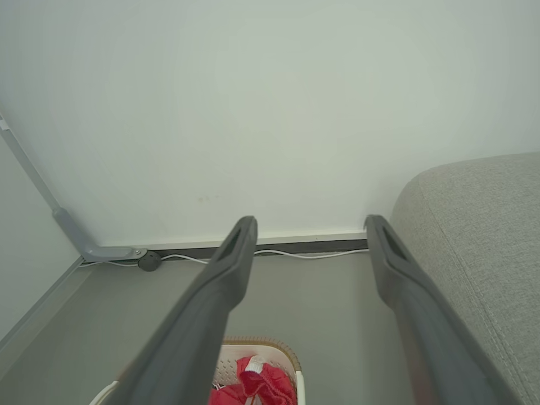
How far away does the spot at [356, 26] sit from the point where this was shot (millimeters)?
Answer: 455 mm
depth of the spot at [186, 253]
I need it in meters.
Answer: 0.811 m
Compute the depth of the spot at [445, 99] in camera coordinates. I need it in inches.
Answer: 19.4 in
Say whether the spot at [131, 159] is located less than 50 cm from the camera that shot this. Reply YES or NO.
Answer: NO
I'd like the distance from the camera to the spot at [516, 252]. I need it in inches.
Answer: 9.2 in
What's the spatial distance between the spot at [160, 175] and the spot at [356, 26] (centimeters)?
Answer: 52.5 cm
